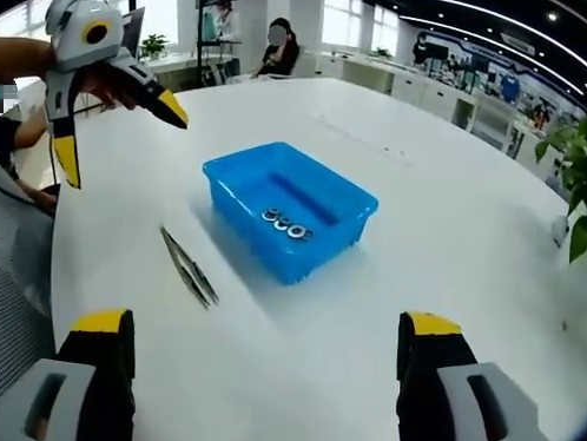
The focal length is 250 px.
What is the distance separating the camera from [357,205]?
26.5 cm

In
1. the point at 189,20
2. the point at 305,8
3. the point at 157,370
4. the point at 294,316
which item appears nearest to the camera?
the point at 157,370

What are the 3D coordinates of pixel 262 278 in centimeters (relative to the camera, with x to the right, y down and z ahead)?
(-2.9, 5.5, 22.8)

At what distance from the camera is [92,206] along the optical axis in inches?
10.48

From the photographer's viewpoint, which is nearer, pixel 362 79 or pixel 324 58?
pixel 362 79

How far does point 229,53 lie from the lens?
2078 mm

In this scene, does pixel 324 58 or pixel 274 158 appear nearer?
pixel 274 158

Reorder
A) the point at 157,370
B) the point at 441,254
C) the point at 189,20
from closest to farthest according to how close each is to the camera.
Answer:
the point at 157,370, the point at 441,254, the point at 189,20

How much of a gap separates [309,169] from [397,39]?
699.9 centimetres

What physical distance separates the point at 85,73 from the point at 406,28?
720.0 centimetres

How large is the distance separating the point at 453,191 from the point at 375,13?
6.401 m

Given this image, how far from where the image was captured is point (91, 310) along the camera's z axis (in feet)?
0.539

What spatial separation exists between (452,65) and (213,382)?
17.352ft

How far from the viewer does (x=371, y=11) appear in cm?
412.3

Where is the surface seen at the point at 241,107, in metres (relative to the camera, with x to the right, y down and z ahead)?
(-0.138, -0.304, 0.614)

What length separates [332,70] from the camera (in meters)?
2.944

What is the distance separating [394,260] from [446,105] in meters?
2.405

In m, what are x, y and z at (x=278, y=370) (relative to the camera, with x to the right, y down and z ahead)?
(-0.009, 0.114, 0.164)

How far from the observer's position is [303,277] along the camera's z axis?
0.754 ft

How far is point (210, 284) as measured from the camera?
0.214 meters

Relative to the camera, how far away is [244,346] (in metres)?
0.176

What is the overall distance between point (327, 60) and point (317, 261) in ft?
11.840

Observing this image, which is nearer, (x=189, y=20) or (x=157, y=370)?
(x=157, y=370)
